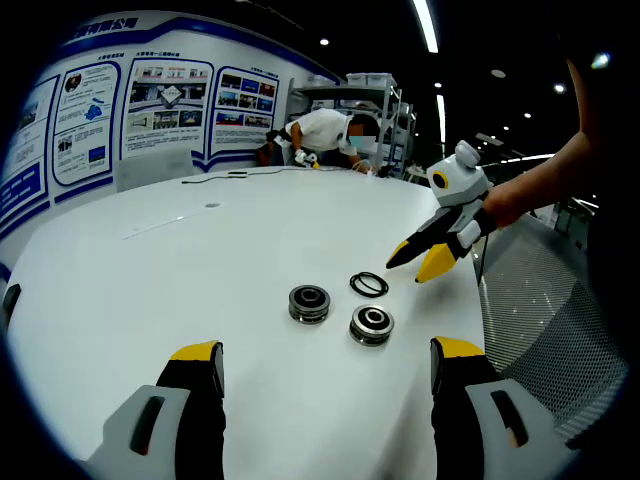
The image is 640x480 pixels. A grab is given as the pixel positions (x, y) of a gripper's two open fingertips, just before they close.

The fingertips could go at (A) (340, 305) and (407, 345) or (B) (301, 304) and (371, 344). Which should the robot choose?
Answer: A

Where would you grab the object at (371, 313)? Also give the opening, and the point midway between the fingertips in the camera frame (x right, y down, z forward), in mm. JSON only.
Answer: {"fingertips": [[340, 317], [399, 338]], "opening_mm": 63, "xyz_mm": [45, 82, 194]}

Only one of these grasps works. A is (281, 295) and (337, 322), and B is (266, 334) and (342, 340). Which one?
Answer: A

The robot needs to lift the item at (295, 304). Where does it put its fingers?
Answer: [[279, 303], [338, 310]]

